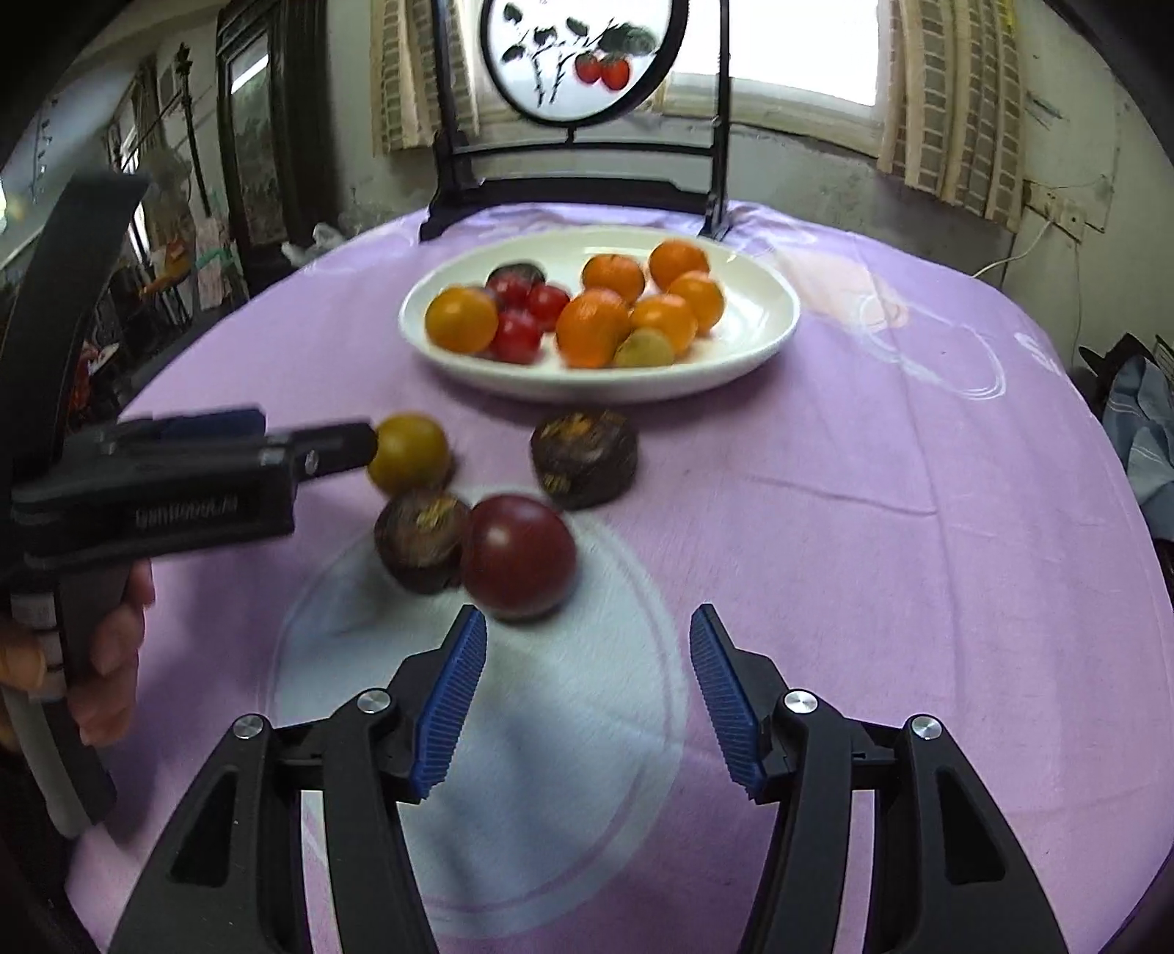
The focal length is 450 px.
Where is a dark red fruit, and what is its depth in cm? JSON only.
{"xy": [519, 561], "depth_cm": 13.1}
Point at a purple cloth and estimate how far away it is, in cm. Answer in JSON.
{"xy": [902, 511], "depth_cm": 17.7}
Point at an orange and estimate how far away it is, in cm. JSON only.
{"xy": [698, 289], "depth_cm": 24.2}
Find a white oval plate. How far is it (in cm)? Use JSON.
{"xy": [760, 319], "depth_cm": 26.6}
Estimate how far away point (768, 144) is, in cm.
72.8
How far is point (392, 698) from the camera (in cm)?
7.3
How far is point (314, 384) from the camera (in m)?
0.261
